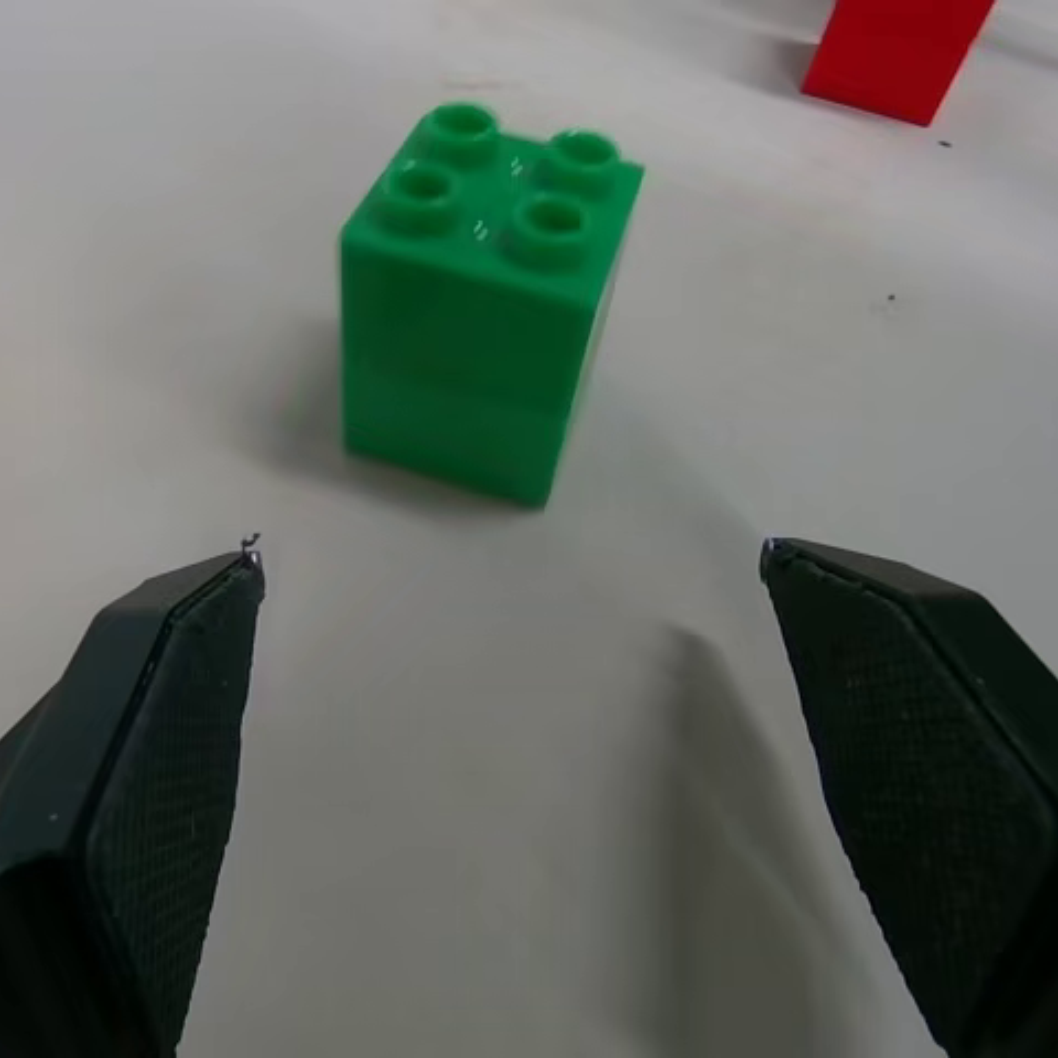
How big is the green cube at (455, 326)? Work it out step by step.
Real size: about 4.6 cm
Opposite edges: (414, 471), (512, 133)
Size in pixels = sqrt((512 - 414)^2 + (471 - 133)^2) = 352 px
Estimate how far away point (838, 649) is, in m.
0.085
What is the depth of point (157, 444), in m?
0.126
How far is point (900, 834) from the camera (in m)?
0.072
